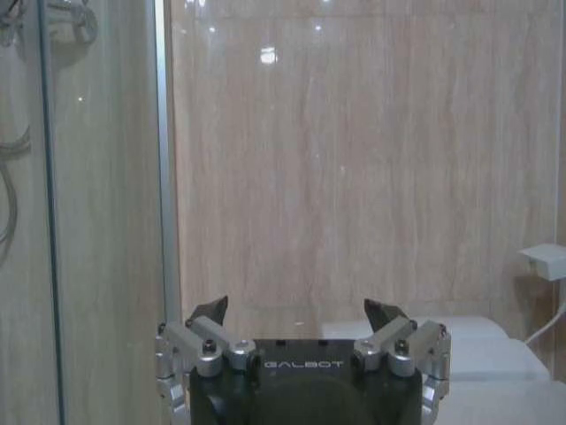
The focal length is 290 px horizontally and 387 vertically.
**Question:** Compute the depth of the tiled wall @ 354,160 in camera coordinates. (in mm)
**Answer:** Depth: 774mm.

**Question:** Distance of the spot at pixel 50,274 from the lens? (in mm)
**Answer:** I'd say 421mm.

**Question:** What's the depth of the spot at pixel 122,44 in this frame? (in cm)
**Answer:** I'd say 62.8cm.

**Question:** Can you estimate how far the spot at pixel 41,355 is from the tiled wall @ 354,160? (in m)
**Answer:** The distance is about 0.698m.

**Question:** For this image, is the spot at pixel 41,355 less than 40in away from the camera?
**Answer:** Yes.

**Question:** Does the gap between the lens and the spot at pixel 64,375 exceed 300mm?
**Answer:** Yes.

